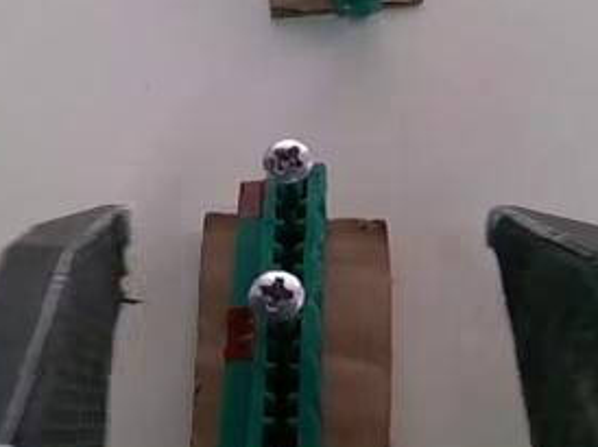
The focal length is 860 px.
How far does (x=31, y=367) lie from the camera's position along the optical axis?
0.07m

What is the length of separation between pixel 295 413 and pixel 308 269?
0.02 metres

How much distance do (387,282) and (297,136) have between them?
3.6cm

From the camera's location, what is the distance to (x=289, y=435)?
10.2 cm

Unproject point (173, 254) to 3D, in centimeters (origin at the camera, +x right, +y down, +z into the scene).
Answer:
(-1.9, 0.5, 13.2)

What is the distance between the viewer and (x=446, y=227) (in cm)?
13.0

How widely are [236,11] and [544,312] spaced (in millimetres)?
88

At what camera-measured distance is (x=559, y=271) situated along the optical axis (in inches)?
3.50

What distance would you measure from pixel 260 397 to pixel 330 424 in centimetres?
1.3

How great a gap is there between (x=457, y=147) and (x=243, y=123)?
0.04m

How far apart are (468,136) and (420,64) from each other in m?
0.02

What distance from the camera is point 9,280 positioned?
7.8cm

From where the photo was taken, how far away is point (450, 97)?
0.473 feet

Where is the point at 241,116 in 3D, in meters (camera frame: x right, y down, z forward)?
(-0.010, -0.018, 0.146)

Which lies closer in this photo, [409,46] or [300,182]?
[300,182]

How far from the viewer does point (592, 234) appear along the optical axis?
0.307 ft

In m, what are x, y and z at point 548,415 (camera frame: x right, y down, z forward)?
(0.026, 0.020, 0.093)

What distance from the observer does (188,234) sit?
0.438 feet

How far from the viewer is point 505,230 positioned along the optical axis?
0.360 ft
